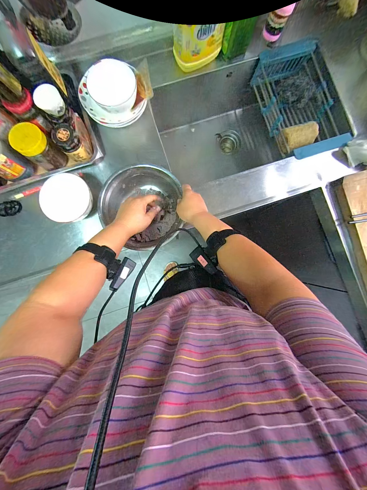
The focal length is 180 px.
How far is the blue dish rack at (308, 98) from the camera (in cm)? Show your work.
Edges: (279, 46), (319, 153)
Real span ≈ 39.2 cm
Apparent span = √((319 − 279)² + (153 − 46)²) = 114 px
Distance = focal length × real span ÷ apparent span = 180 × 39.2 ÷ 114 = 61.9 cm
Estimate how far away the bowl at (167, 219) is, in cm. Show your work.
Edges: (139, 164), (139, 251)
Real span ≈ 24.9 cm
Apparent span = 251 − 164 = 87 px
Distance = focal length × real span ÷ apparent span = 180 × 24.9 ÷ 87 = 51.5 cm
